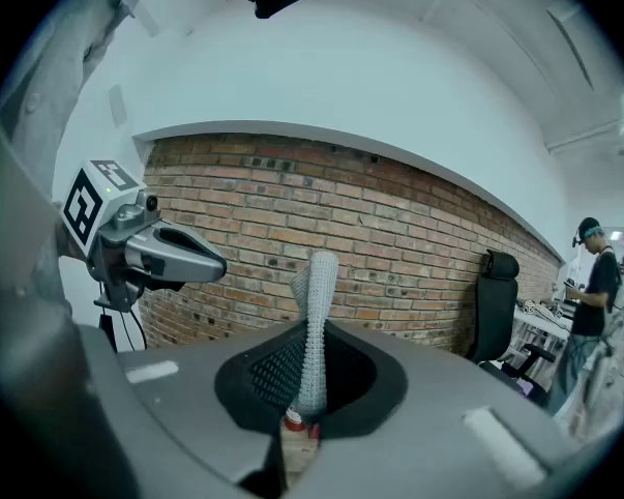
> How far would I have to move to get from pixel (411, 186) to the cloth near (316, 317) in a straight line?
31.4 inches.
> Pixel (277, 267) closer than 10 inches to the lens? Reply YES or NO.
NO.
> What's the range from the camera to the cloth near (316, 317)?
3.8 inches.
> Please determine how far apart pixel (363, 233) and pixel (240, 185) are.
22.8 inches.
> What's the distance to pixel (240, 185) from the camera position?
24.6 inches.
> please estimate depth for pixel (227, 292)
26.1 inches.
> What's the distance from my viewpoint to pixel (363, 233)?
25.7 inches.
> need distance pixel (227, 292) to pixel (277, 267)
10.8 inches.
